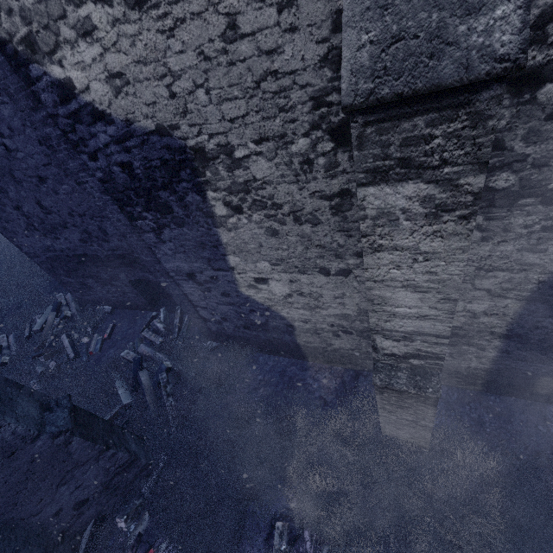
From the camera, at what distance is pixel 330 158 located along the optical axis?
256 centimetres

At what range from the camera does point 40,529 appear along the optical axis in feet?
12.6

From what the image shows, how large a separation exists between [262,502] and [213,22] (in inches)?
219

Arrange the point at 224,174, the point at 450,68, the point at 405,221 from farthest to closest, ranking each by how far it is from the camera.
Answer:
the point at 224,174
the point at 405,221
the point at 450,68

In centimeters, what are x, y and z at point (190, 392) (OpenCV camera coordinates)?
(-175, 237, 564)

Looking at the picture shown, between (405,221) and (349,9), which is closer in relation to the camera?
(349,9)

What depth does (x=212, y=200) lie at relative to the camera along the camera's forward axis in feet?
11.2

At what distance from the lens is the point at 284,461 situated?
4129 mm

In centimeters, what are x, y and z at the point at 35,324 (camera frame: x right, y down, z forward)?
(-812, 162, 933)

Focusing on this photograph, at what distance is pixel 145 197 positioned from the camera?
3785 mm

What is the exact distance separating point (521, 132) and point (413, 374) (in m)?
2.13

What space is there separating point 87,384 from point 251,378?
3964mm

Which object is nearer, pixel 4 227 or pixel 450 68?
pixel 450 68

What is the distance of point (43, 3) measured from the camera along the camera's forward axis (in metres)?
2.43

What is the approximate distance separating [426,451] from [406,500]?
0.69 meters

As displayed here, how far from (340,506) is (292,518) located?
2.54 ft

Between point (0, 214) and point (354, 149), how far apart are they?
30.3 feet

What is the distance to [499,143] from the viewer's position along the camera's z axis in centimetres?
206

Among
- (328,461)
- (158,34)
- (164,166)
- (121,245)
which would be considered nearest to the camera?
(158,34)

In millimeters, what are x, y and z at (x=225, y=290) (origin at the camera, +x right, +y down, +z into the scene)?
(-880, 248, 4816)

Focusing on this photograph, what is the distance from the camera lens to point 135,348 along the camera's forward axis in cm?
736

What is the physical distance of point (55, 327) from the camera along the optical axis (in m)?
8.48

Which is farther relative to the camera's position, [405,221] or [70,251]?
[70,251]
